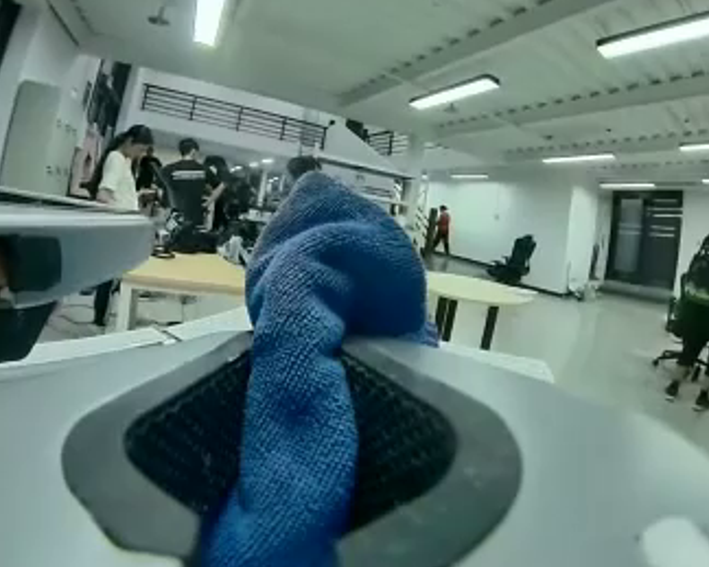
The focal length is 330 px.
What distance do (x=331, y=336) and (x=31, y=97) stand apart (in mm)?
3332

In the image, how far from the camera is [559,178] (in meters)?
4.480

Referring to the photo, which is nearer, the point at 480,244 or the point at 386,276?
the point at 386,276

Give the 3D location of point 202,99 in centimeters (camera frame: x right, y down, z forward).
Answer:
(-202.5, -236.4, 359.0)

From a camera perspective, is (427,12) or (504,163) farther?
(504,163)

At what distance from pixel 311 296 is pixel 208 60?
13.885ft

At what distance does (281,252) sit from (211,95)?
4.670 meters

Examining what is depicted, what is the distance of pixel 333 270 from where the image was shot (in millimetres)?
103

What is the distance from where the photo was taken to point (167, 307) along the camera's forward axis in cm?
247.1

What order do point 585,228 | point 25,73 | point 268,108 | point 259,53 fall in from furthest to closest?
point 585,228
point 268,108
point 259,53
point 25,73

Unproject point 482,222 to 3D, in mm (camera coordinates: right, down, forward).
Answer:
(1882, -813, 4742)

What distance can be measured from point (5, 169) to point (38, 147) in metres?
0.365

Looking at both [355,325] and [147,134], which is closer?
[355,325]

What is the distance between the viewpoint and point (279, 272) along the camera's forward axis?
0.099m

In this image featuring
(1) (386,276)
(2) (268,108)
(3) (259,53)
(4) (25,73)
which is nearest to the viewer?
(1) (386,276)

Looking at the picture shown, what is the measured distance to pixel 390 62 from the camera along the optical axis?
111.26 inches

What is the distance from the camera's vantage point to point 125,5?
1.822 m

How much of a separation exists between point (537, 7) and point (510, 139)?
2624 mm

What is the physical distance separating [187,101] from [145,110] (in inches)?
23.18

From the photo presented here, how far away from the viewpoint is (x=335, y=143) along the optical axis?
420.0 cm

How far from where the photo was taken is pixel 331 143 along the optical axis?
4173 millimetres

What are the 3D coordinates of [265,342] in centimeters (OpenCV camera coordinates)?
(-2.4, 1.7, 9.2)

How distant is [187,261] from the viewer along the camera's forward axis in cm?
166.6
